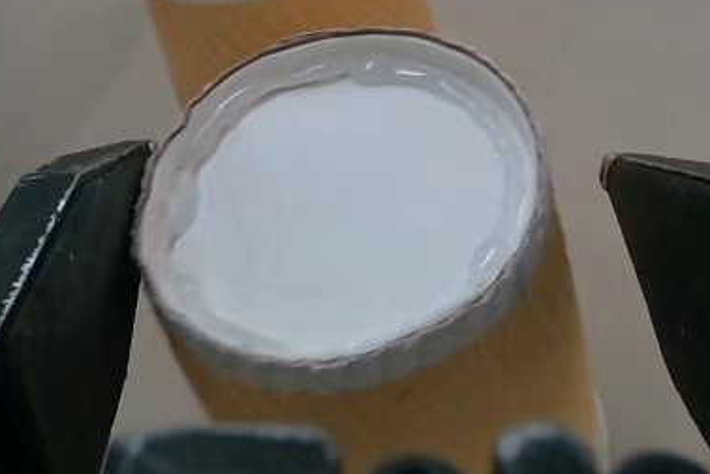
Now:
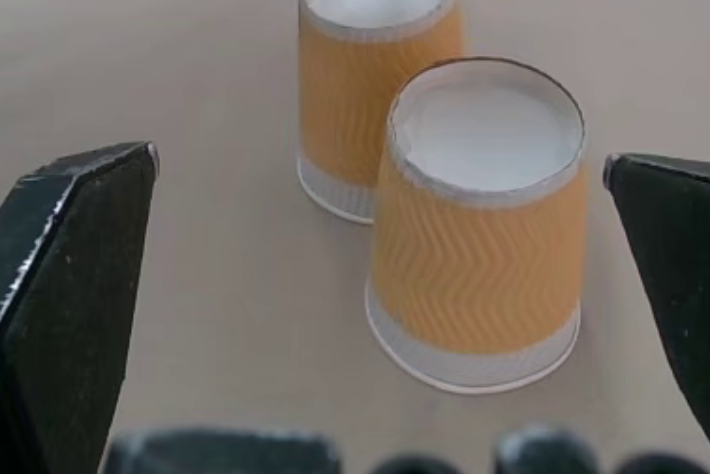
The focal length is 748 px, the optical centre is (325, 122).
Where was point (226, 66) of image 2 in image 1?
hidden
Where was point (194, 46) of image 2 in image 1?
[135, 3]
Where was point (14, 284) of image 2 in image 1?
on the gripper
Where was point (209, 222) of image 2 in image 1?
hidden
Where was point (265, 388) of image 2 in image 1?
out of view
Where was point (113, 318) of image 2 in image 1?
on the gripper
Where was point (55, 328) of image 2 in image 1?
on the gripper
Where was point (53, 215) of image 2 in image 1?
on the gripper
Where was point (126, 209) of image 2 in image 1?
on the gripper
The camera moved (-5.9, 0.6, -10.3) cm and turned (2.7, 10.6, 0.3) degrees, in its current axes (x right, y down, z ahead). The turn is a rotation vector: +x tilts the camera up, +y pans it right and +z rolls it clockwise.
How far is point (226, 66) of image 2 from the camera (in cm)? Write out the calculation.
In image 1: hidden, so can't triangulate
Estimated depth ≈ 35.6 cm
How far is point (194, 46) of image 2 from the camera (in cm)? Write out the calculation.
In image 1: (135, 3)
Lens distortion: small
With the camera's turn undone = (135, 3) rotated by (-2.7, -10.6, -0.3) degrees = (-20, 34)
Disparity in x = -20 − 194 = -214 px
Pixels from centre = -20 − 325 = -345 px
Depth = (focal length × move right − pixels from centre × move ahead) / disparity = (748 × (-5.9) − (-345) × (-10.3)) / (-214) = (-4413.2 − 3553.5) / (-214) = -7966.7 / (-214) = 37.2 cm
